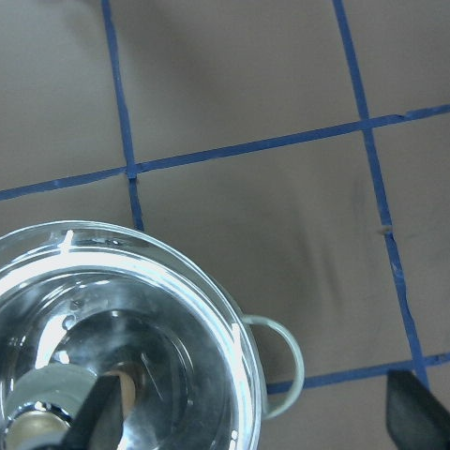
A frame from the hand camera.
Check the distance from my fingertips to the lid.
Answer: I'd put it at 25.8 centimeters.
